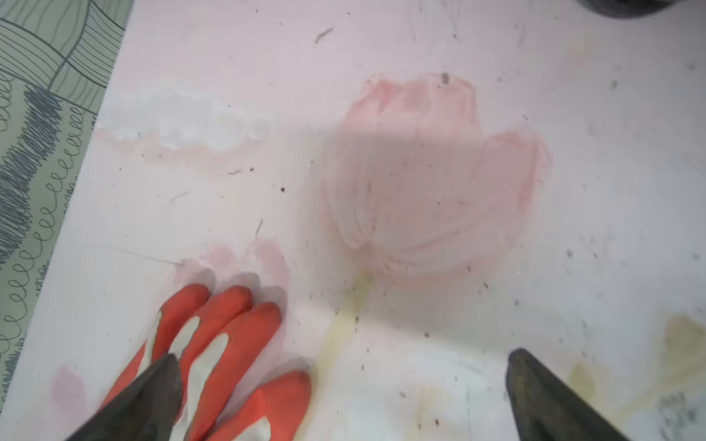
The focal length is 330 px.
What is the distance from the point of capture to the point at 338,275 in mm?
179

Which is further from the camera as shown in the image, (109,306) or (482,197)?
(109,306)

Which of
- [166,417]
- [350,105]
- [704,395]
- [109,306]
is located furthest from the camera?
[109,306]

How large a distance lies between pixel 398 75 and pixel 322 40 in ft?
0.19

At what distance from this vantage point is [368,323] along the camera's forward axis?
0.17 m

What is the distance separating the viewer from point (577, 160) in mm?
156

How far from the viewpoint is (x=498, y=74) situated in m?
0.17

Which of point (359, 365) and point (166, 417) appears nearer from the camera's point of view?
point (166, 417)

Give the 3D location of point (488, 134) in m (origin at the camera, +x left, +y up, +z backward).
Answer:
(-0.069, 0.042, -0.168)

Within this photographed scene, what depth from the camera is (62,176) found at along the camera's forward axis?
27.5 cm

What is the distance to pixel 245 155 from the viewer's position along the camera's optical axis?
0.21 m

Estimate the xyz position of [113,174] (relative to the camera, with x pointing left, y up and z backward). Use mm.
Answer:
(177, 32, -239)

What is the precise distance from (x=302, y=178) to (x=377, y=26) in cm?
9.8

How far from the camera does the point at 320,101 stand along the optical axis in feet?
0.65

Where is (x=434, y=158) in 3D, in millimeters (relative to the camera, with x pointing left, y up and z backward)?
(-43, 31, -174)

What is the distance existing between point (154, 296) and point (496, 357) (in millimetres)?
195

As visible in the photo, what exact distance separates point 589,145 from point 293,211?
0.501ft

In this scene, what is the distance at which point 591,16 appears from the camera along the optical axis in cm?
16.2

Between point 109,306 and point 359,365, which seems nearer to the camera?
point 359,365

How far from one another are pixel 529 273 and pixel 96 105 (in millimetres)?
350

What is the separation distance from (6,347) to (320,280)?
0.964ft

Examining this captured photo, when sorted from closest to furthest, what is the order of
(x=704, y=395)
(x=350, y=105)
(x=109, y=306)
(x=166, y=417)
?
(x=166, y=417), (x=704, y=395), (x=350, y=105), (x=109, y=306)

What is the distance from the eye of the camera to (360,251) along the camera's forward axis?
0.18 m
